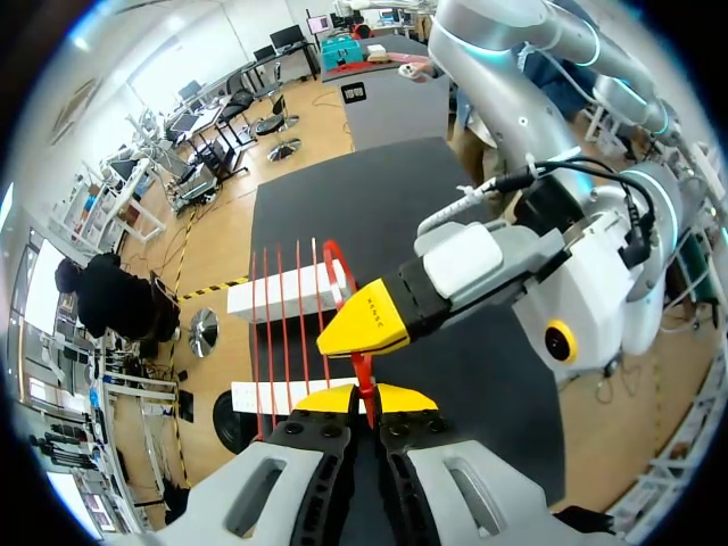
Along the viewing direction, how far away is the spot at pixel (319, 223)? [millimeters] 648 millimeters
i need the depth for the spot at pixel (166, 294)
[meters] 1.040 meters
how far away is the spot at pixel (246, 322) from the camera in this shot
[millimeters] 1455 millimeters
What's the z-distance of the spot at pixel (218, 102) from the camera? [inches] 62.6 inches
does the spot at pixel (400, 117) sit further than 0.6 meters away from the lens Yes
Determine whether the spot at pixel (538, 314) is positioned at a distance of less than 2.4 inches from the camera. No
